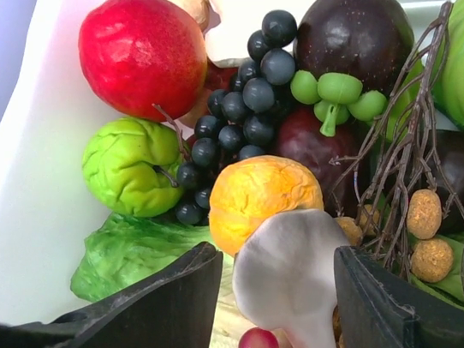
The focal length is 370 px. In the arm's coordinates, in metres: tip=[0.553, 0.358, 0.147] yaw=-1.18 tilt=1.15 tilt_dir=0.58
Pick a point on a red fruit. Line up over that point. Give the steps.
Red fruit: pixel (143, 56)
Spot straight below the gripper: (288, 252)
Gap right in the picture ≈ -0.079 m
Gap up in the picture ≈ 0.107 m
Picture right, in the arm's axes = (cos(yaw), sin(yaw)) = (cos(-1.18), sin(-1.18)) = (0.381, -0.925)
Picture up, in the arm's axes = (-sin(yaw), cos(yaw)) = (0.925, 0.381)
Move = gap right * picture right + gap up * picture up = -0.079 * (0.381, -0.925) + 0.107 * (0.925, 0.381) = (0.069, 0.114) m
New position = tip + move = (0.553, 0.358) + (0.069, 0.114) = (0.622, 0.472) m
Distance to move = sqrt(0.069^2 + 0.114^2) = 0.133 m
Lined up already (within 0.02 m)? 0.133 >= 0.02, so no
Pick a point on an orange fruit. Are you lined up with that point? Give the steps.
Orange fruit: pixel (264, 193)
Spot straight below the gripper: (288, 252)
Gap right in the picture ≈ -0.011 m
Gap up in the picture ≈ 0.027 m
Picture right, in the arm's axes = (cos(yaw), sin(yaw)) = (cos(-1.18), sin(-1.18)) = (0.381, -0.925)
Picture up, in the arm's axes = (-sin(yaw), cos(yaw)) = (0.925, 0.381)
Move = gap right * picture right + gap up * picture up = -0.011 * (0.381, -0.925) + 0.027 * (0.925, 0.381) = (0.021, 0.020) m
New position = tip + move = (0.553, 0.358) + (0.021, 0.020) = (0.574, 0.378) m
Distance to move = sqrt(0.021^2 + 0.020^2) = 0.029 m
Lined up (within 0.02 m)? 0.029 >= 0.02, so no
